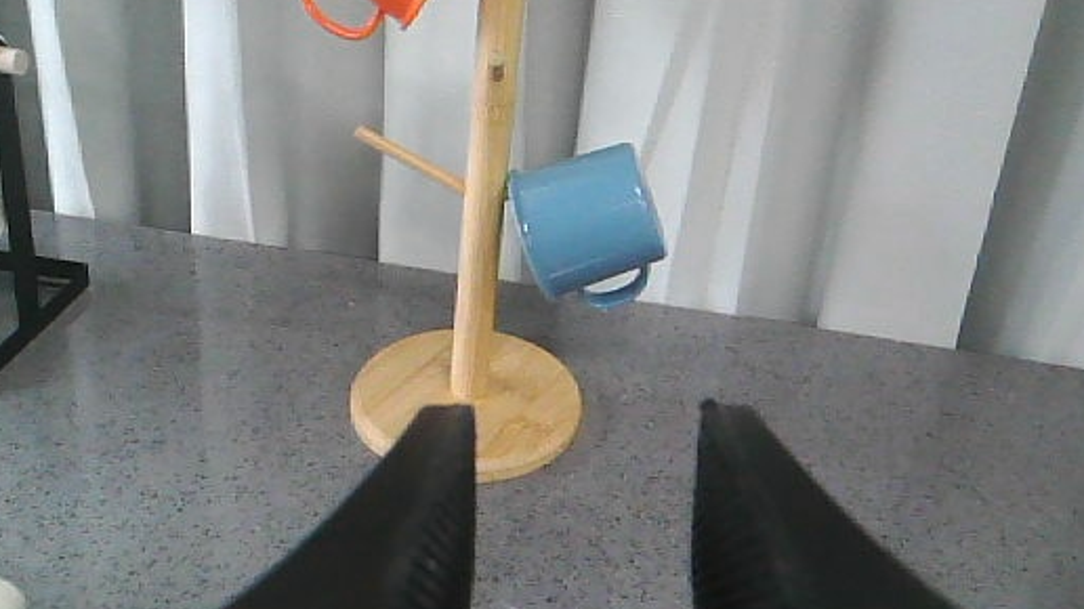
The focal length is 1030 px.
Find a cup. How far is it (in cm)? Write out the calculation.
Location: (587, 221)
Opposite edges: (523, 250), (657, 214)
Span in pixels = √((657 − 523)² + (250 − 214)²) = 139 px
Physical span ≈ 7.2 cm
Distance = focal length × physical span ÷ span in pixels = 1030 × 7.2 ÷ 139 = 53.4 cm
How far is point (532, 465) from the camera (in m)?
0.560
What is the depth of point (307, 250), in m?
0.763
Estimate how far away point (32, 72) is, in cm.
72.1
